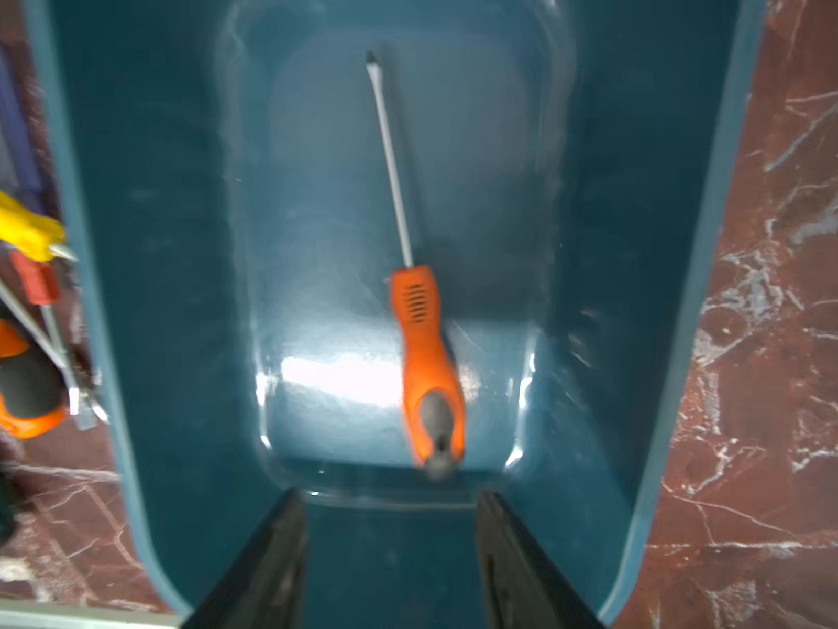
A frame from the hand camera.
Operator: Estimate the distance from the camera to the screwdriver @ [433, 396]. Roughly is fine.
Robot: ~143 mm.
Operator: Identify whether the screwdriver @ [433, 396] is left or right of the gripper in the image.
Robot: Right.
